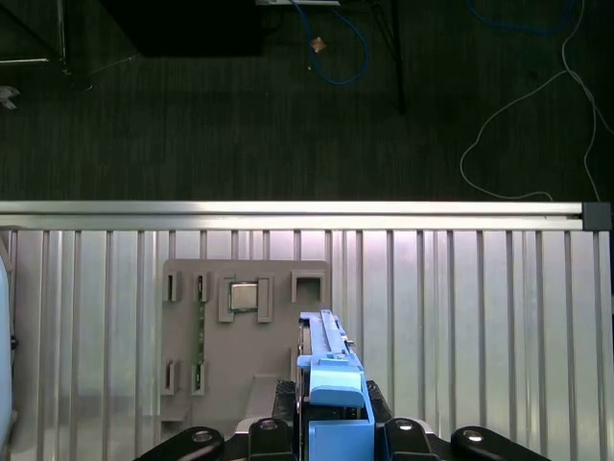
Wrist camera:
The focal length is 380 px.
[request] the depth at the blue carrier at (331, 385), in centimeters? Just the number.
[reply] 12.0
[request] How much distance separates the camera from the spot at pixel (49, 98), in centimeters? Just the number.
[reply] 128.6
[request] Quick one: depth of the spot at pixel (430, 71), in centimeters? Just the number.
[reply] 134.0
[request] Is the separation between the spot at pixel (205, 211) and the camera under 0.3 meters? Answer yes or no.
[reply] No
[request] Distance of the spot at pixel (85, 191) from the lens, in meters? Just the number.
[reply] 1.280
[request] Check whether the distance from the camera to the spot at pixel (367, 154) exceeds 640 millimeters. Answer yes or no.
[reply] Yes
